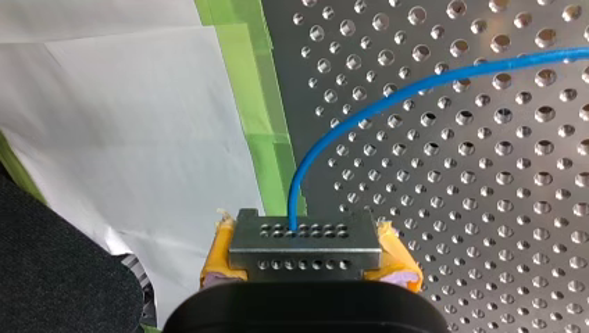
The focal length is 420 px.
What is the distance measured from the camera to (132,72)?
0.348m

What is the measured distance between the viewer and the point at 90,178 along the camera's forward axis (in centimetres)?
49.3

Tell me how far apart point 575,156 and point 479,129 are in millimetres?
50

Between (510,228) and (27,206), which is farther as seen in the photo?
(27,206)

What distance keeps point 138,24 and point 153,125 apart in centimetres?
9.4

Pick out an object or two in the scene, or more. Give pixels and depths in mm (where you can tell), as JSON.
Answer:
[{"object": "table", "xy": [486, 208], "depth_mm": 265}, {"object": "green tape", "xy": [264, 118], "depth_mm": 306}, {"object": "blue cable", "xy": [388, 97]}]

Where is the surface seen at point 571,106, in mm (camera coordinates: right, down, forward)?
(140, -37, 214)

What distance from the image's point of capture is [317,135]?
29.4cm

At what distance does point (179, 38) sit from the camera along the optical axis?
0.995ft

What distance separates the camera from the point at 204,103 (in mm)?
328

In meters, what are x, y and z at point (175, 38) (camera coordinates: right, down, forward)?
(-0.088, -0.102, 0.305)

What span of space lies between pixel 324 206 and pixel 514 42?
17.1 centimetres

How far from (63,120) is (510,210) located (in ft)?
1.391

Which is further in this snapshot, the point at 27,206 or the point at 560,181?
the point at 27,206

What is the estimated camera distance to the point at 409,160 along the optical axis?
0.892ft

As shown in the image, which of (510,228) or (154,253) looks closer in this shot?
(510,228)

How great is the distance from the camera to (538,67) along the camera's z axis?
8.31 inches

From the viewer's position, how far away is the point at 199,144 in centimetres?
36.2
